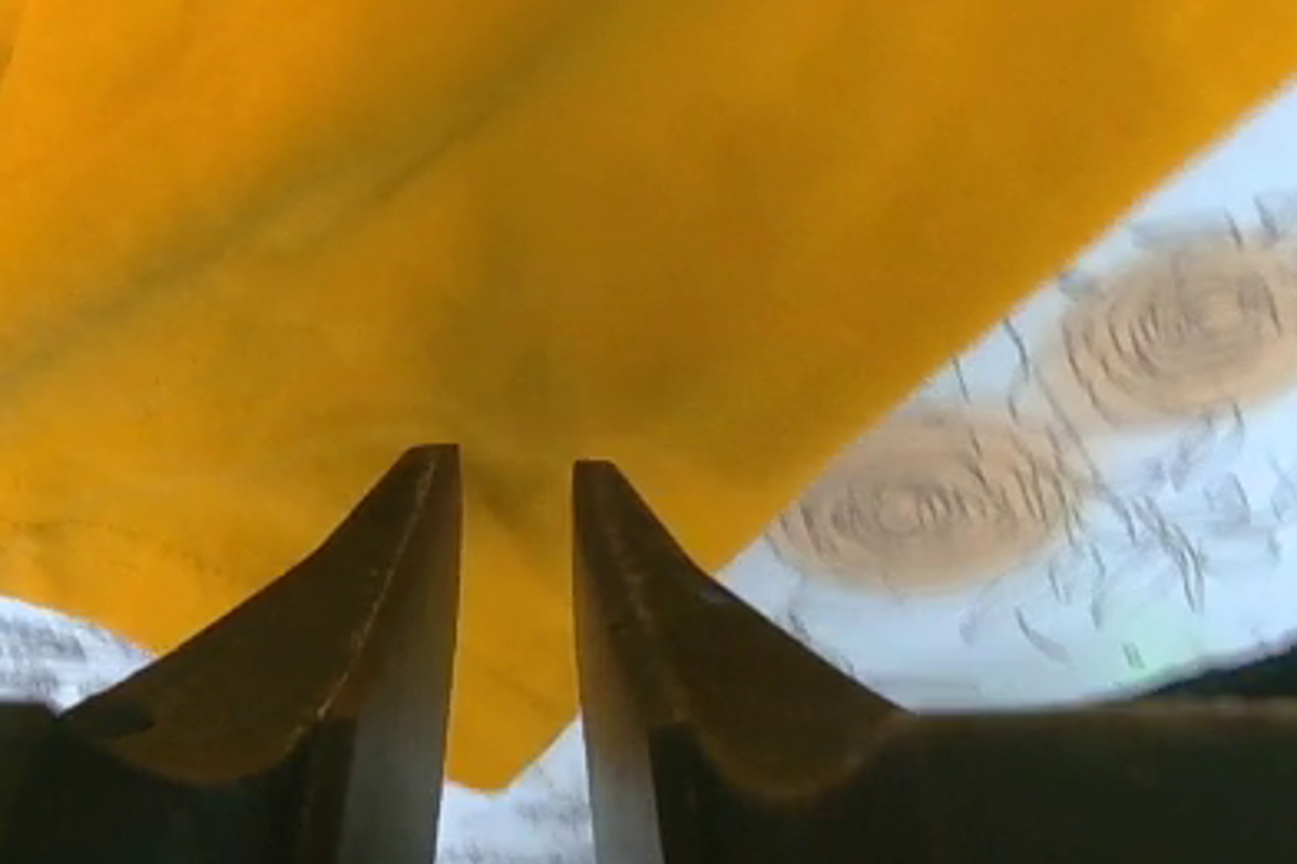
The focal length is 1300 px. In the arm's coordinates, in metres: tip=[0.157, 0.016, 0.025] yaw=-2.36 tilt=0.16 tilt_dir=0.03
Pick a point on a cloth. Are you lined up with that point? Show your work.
Cloth: pixel (163, 21)
Going straight down, the gripper lands at: (520, 426)
Error right in the picture ≈ -0.036 m
Error up in the picture ≈ 0.049 m
Picture right, in the arm's axes = (cos(yaw), sin(yaw)) = (cos(-2.36), sin(-2.36)) = (-0.710, -0.704)
Picture up, in the arm's axes = (-sin(yaw), cos(yaw)) = (0.704, -0.710)
Move = error right · picture right + error up · picture up = -0.036 · (-0.710, -0.704) + 0.049 · (0.704, -0.710) = (0.060, -0.009) m
Target = tip + move = (0.157, 0.016) + (0.060, -0.009) = (0.217, 0.007) m
Distance to move = √(0.060² + (-0.009)²) = 0.061 m
Lined up (within 0.02 m)? 0.061 ≥ 0.02, so no
